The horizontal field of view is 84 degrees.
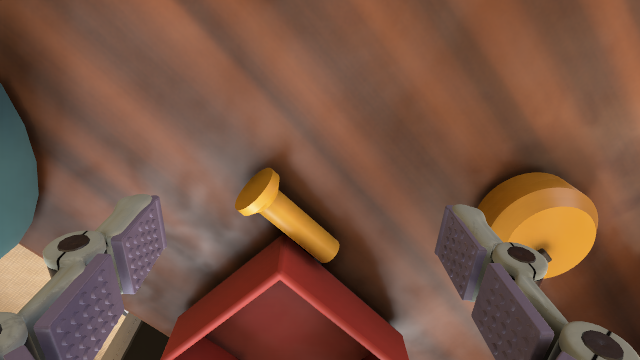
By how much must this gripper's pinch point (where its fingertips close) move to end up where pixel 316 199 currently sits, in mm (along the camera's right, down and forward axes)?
(4, -6, 69)

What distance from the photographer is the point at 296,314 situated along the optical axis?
0.772 feet

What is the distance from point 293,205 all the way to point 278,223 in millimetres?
13

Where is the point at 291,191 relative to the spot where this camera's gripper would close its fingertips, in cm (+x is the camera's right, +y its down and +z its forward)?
(-1.0, -1.0, 6.6)

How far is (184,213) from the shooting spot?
20.9 centimetres

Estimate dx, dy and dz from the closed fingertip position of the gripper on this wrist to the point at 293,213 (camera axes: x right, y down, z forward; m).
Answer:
(-0.008, 0.001, 0.053)

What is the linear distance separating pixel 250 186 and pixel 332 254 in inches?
2.42

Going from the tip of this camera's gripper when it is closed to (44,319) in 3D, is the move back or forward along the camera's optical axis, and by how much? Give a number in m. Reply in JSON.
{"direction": "back", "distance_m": 0.060}

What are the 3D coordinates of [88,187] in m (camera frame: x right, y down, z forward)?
(-0.130, 0.004, 0.200)

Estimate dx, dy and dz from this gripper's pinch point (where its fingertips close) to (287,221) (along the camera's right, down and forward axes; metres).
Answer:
(-0.011, 0.005, 0.052)

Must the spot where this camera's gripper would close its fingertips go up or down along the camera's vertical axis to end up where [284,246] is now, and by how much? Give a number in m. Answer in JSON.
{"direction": "down", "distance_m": 0.020}

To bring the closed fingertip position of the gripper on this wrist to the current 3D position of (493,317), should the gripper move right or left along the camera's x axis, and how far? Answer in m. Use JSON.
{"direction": "right", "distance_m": 0.056}

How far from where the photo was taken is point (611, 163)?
20.3 centimetres

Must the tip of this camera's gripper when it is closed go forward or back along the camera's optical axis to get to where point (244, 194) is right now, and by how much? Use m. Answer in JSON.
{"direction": "forward", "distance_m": 0.051}

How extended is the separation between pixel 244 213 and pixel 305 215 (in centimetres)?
3.5

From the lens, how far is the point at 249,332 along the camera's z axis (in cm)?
24.1

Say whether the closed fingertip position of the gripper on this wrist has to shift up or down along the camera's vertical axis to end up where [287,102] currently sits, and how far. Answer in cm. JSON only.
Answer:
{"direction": "up", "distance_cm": 5.7}

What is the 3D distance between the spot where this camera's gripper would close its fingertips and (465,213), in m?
0.060

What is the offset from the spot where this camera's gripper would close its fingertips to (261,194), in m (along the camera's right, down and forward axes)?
(-0.023, -0.010, 0.036)

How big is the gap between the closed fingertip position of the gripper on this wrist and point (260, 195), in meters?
0.044
